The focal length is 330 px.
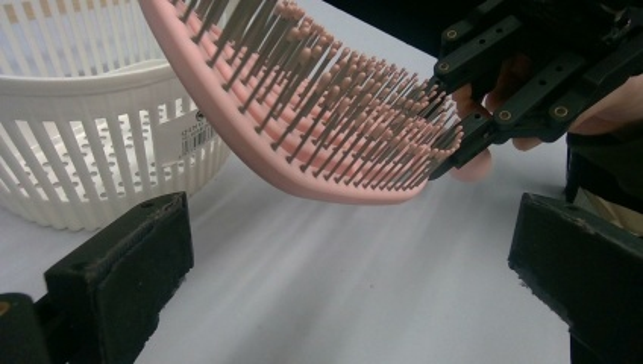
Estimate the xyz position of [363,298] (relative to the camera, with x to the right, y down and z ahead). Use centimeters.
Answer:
(2.5, 7.1, 20.1)

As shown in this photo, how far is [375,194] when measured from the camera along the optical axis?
112 millimetres

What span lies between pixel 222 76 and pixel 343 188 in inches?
1.84

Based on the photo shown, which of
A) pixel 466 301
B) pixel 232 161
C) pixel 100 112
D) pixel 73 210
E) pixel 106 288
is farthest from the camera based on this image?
pixel 232 161

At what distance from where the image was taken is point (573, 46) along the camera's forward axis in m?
0.154

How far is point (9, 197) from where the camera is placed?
0.157 m

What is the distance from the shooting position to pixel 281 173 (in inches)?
3.36

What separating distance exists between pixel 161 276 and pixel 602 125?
0.844ft

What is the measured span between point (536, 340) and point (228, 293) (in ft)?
0.650

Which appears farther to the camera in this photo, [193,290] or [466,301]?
[466,301]

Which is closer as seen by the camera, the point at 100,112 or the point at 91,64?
the point at 100,112

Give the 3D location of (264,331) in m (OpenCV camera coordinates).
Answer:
(-0.030, 0.079, 0.174)

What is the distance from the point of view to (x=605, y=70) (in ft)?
0.466

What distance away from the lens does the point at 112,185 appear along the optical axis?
0.157 m

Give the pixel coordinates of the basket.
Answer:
[82,137]

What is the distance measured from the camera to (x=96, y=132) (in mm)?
131

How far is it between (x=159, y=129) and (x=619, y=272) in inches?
6.35

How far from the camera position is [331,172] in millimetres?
97
